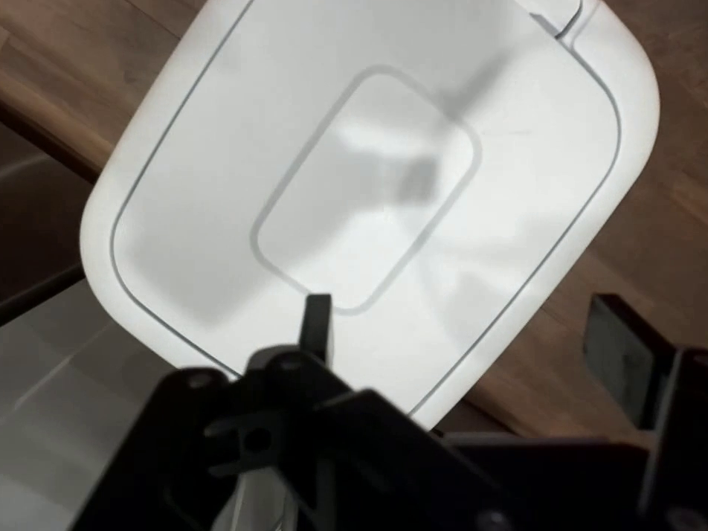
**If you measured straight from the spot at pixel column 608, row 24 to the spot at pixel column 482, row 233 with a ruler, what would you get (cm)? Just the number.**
16.0

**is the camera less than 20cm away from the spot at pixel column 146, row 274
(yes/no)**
No

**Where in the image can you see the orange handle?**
Not visible

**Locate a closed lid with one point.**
column 368, row 183

